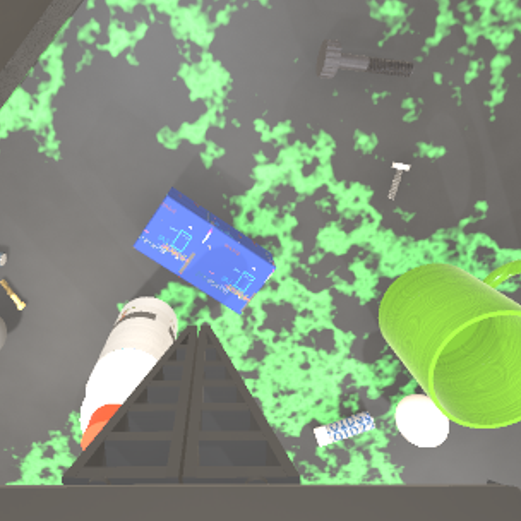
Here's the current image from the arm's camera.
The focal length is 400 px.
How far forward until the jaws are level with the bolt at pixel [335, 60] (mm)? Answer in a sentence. The fingertips would draw level with the bolt at pixel [335, 60] after a forward move of 125 millimetres.
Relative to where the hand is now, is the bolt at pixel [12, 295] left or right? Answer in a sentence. Relative to my fingers, the bolt at pixel [12, 295] is on my left.
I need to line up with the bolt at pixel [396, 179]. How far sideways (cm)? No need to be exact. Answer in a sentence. The left/right gap between the gripper fingers and the bolt at pixel [396, 179] measures 14 centimetres right.
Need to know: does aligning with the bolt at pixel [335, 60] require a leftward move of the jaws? nope
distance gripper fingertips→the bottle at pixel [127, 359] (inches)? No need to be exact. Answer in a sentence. The Euclidean distance from the gripper fingertips to the bottle at pixel [127, 359] is 4 inches.
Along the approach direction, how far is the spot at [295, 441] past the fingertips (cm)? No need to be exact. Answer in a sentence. Measured along the approach axis, the fingertips are short of the spot at [295, 441] by 14 centimetres.
